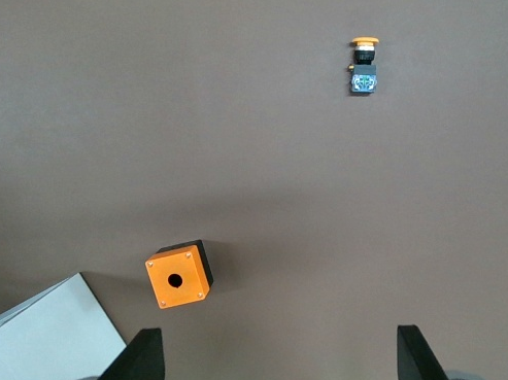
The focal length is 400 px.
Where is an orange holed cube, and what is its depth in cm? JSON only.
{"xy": [178, 269], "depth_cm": 58.8}
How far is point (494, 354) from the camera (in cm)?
68.3
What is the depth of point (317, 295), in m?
0.663
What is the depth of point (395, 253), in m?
0.651
